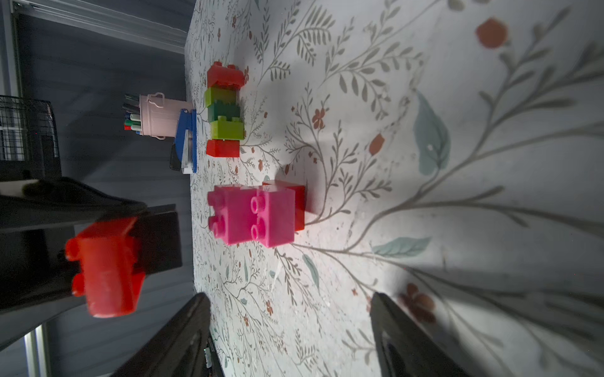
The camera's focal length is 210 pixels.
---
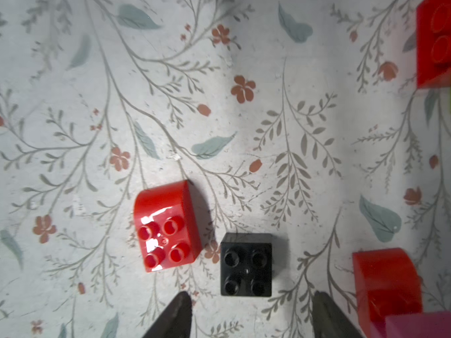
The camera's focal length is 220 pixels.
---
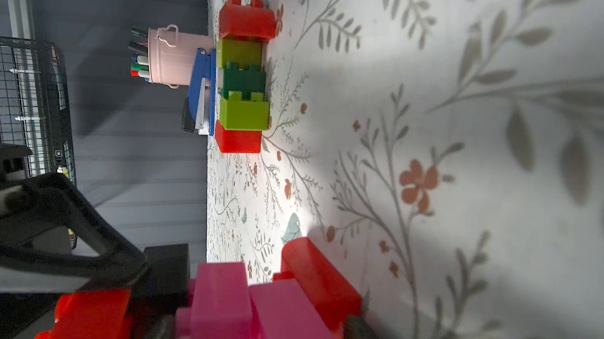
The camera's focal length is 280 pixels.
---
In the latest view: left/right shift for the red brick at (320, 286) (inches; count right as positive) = +0.8
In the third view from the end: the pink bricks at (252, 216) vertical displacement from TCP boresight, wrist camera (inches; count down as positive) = -0.5
